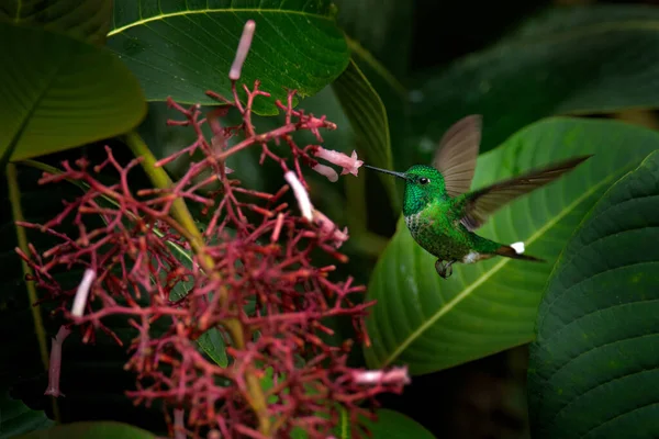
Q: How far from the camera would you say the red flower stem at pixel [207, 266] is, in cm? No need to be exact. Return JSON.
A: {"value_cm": 29}
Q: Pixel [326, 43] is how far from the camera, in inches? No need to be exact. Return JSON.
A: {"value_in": 15}
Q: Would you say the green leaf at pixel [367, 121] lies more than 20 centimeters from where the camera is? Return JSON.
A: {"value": true}
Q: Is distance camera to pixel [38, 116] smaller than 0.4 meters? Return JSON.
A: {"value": true}
